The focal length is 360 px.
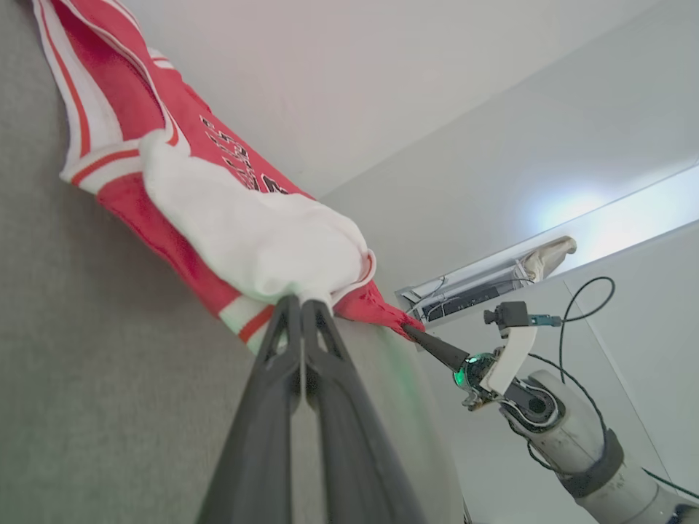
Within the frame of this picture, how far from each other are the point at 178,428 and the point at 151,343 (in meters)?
0.040

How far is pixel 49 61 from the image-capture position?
0.172 m

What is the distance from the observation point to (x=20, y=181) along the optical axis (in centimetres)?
13.2

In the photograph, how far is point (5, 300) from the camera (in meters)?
0.111

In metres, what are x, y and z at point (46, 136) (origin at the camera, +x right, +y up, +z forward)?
(-0.147, 0.061, 0.152)

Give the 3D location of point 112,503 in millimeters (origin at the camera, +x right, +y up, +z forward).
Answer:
(-85, -88, 119)

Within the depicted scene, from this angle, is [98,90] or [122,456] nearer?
[122,456]

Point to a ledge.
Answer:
(492, 281)

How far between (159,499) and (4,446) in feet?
0.206

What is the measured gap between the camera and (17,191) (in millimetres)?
130

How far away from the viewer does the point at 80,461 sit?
0.114 m

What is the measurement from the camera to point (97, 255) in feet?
0.496

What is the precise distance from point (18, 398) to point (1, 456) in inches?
0.70

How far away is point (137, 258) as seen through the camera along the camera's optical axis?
0.170 meters

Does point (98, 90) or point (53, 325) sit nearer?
point (53, 325)

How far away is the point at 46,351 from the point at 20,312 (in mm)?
17

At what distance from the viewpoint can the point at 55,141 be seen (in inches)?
6.13
